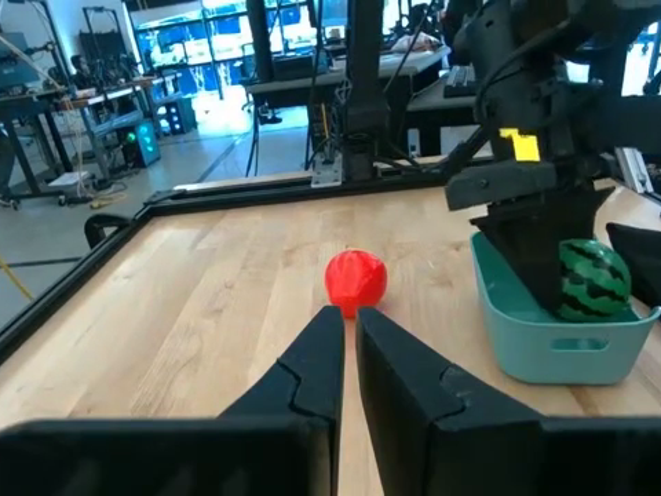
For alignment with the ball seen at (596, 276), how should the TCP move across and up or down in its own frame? It's 177mm right and 58mm down in the gripper's frame.
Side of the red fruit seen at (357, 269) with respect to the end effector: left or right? Right, as far as I can tell.
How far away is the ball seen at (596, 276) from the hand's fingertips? I'd put it at 253mm.
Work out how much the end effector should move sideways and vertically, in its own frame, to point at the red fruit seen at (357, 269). Move 32mm right and 101mm down.
